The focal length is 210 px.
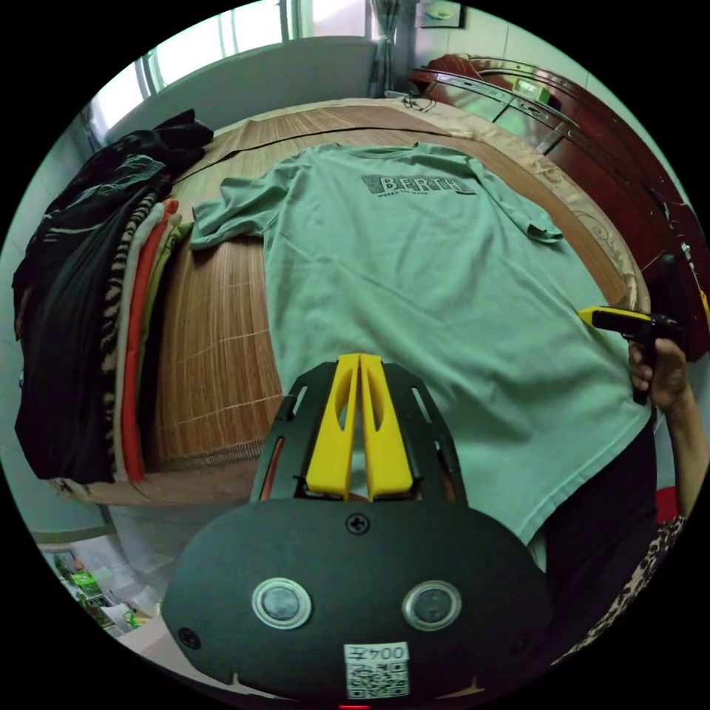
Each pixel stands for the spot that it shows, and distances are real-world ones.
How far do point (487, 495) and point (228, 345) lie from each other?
1.009ft

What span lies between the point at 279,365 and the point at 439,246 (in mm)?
240

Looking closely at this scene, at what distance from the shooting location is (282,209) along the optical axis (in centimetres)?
24.9

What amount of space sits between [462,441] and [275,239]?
1.035 ft

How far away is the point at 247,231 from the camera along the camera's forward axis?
0.791ft

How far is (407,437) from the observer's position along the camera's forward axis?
0.245 feet

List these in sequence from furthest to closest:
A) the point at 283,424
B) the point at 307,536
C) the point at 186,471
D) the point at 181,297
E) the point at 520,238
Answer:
the point at 520,238
the point at 181,297
the point at 186,471
the point at 283,424
the point at 307,536

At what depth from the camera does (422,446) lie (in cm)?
7.1

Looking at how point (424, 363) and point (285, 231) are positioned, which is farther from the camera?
point (285, 231)

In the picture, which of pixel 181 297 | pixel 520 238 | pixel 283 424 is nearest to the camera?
pixel 283 424

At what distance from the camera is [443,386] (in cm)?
17.9

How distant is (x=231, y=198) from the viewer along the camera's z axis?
0.236 m

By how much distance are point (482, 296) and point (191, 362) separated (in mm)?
340

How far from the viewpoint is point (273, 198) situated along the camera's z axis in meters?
0.259

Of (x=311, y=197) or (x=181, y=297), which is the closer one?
(x=181, y=297)

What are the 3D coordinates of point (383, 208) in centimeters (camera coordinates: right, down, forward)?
(3.9, -22.7, 25.8)

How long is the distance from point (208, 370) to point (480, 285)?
0.319 m

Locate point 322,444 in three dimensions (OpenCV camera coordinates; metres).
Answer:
(-0.013, 0.030, 0.072)

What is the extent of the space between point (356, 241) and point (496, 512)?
351 millimetres

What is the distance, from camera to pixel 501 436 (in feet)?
0.597

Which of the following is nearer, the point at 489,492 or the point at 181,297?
the point at 489,492

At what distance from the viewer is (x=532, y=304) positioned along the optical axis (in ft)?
0.685

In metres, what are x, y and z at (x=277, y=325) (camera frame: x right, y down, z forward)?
(-0.077, -0.035, 0.192)
